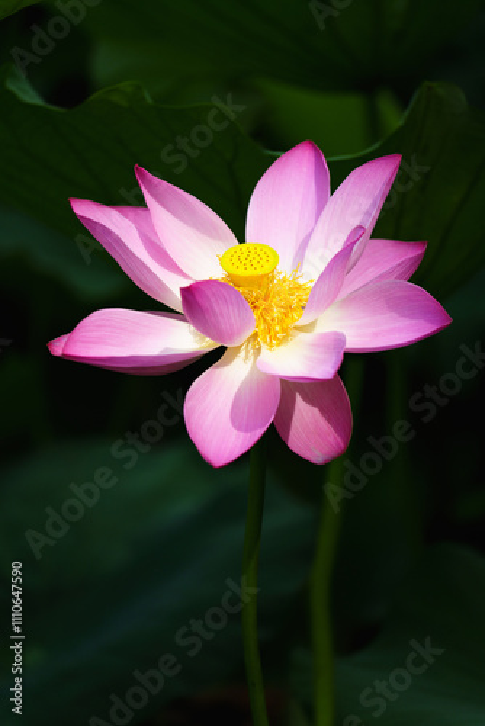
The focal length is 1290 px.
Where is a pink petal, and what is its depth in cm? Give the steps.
Location: (132, 341)
Edge pixels: (53, 341), (215, 344)
Size in the image = √((215 - 53)² + (344 - 341)²) = 162 px
True size ≈ 8.0 cm
Depth = focal length × true size / size in the image = 1290 × 8.0 / 162 = 63.7 cm
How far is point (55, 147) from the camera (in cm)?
81.9
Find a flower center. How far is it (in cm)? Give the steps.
Location: (266, 291)
Edge pixels: (240, 244), (288, 334)
Size in the image = √((288 - 240)² + (334 - 244)²) = 102 px
True size ≈ 5.4 cm
Depth = focal length × true size / size in the image = 1290 × 5.4 / 102 = 68.3 cm
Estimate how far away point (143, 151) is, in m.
0.81
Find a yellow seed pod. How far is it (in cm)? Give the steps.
Location: (250, 264)
Edge pixels: (221, 266), (278, 262)
Size in the image = √((278 - 221)² + (266 - 262)²) = 57 px
True size ≈ 3.0 cm
Depth = focal length × true size / size in the image = 1290 × 3.0 / 57 = 67.9 cm
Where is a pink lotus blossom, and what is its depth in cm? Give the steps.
Location: (259, 301)
Edge pixels: (50, 344), (433, 298)
Size in the image = √((433 - 50)² + (344 - 298)²) = 386 px
True size ≈ 19.7 cm
Depth = focal length × true size / size in the image = 1290 × 19.7 / 386 = 65.8 cm
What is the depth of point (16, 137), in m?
0.82
